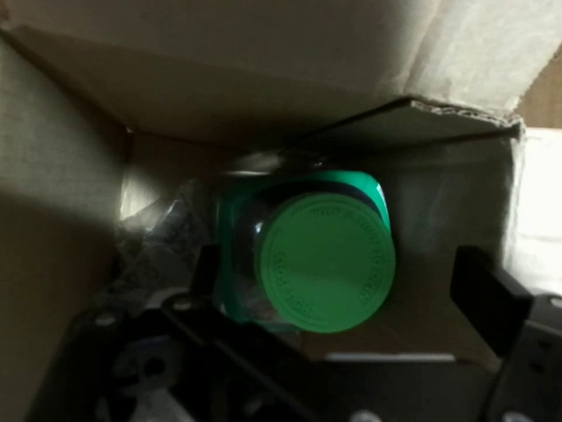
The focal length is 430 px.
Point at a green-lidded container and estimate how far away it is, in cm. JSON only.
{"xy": [302, 224], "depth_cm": 17.1}
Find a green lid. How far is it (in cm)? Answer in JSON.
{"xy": [326, 252], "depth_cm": 17.2}
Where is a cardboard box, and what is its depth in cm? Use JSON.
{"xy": [381, 84], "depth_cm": 13.0}
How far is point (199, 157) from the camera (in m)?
0.30
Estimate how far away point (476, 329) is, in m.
0.14
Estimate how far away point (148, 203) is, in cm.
29.9
